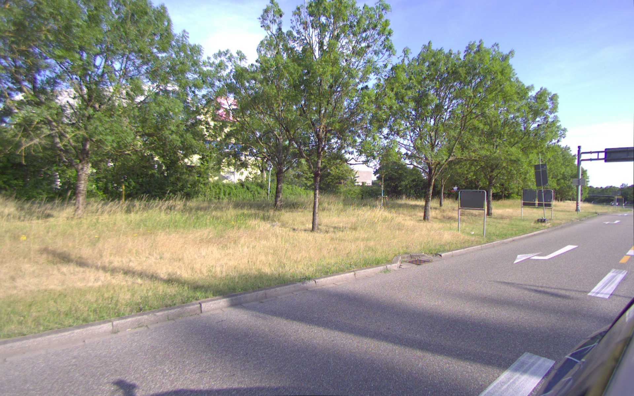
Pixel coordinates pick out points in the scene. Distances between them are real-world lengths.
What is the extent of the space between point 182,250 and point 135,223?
445 cm

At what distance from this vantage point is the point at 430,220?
1821 cm

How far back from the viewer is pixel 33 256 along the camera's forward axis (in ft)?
22.8

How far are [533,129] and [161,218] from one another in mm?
22645

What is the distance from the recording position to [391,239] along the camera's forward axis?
1045 centimetres

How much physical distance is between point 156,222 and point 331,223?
23.7 feet

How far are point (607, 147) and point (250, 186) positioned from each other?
39.4m

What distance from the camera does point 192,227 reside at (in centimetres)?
1166

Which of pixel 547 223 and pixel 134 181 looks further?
pixel 134 181

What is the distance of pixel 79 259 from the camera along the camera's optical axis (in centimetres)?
700

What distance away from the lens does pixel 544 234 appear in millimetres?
13716

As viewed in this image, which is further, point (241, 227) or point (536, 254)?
point (241, 227)

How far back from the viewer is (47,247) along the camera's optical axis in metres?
7.58

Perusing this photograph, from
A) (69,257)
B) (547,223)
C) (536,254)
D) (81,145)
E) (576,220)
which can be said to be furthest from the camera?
(576,220)

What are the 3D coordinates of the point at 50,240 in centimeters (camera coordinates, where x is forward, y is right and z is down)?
(842, -675, 114)

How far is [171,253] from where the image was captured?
7928 mm

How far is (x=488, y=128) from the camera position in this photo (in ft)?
80.2

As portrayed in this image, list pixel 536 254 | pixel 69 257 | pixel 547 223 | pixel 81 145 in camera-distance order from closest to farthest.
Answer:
pixel 69 257, pixel 536 254, pixel 81 145, pixel 547 223

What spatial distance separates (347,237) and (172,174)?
2173cm

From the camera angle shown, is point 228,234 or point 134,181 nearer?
point 228,234

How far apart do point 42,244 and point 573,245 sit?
15122mm

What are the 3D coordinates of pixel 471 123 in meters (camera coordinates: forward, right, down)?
(19.11, 9.27, -3.98)

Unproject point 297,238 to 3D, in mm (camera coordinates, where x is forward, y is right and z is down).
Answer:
(9731, -447, 1261)
